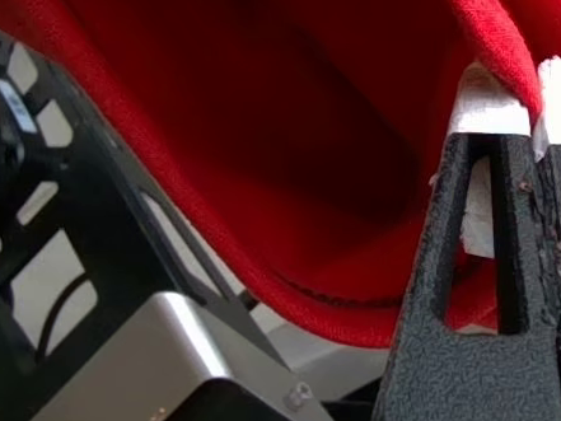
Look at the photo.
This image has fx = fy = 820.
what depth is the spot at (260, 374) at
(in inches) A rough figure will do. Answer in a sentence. The range from the camera to the spot at (260, 374) is 16 in.
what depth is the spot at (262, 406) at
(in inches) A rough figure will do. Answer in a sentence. The range from the camera to the spot at (262, 406) is 16 in.
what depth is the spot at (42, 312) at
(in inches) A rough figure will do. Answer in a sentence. The range from the camera to the spot at (42, 312) is 19 in.
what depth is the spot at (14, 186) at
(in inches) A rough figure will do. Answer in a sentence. The range from the camera to the spot at (14, 186) is 19 in.
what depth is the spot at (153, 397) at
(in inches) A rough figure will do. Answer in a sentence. The range from the camera to the spot at (153, 397) is 16 in.
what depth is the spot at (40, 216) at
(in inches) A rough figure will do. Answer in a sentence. The range from the camera to the spot at (40, 216) is 19 in.
